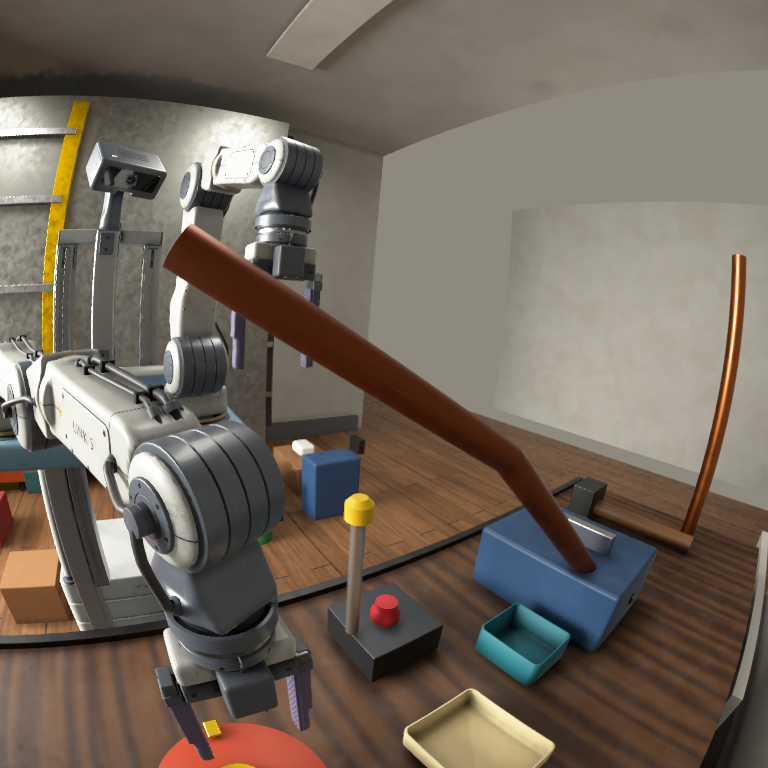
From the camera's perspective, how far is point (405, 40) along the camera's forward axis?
72.28 inches

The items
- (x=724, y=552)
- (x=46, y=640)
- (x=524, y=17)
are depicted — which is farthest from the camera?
(x=524, y=17)

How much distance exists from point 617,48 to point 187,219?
2.597 meters

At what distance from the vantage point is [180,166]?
226.8 cm

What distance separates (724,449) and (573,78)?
13.387 ft

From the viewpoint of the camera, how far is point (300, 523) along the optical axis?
241.4 cm

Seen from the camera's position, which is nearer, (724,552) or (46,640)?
(46,640)

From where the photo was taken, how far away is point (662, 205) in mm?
3660

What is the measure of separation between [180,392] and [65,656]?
1.640ft

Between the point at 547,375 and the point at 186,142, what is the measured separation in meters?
5.150

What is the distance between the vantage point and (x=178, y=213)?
2.356 m

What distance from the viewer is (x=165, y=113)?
207.4 cm

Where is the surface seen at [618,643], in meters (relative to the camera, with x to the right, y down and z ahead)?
(0.415, 0.459, 0.502)

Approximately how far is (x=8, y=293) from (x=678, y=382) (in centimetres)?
636.6

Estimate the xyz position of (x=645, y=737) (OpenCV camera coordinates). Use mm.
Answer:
(365, 493, 299)

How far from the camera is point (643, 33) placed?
4.003ft

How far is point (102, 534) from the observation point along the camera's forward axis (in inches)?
40.09

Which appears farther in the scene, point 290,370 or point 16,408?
point 290,370

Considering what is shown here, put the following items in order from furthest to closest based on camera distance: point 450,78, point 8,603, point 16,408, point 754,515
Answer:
point 754,515 > point 450,78 > point 8,603 > point 16,408

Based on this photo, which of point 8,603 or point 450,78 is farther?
point 450,78

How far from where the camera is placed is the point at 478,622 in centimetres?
59.3

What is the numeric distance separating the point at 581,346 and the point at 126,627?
214.46 inches

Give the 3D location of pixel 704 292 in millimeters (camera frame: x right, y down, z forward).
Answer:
(3697, -1055, 3396)
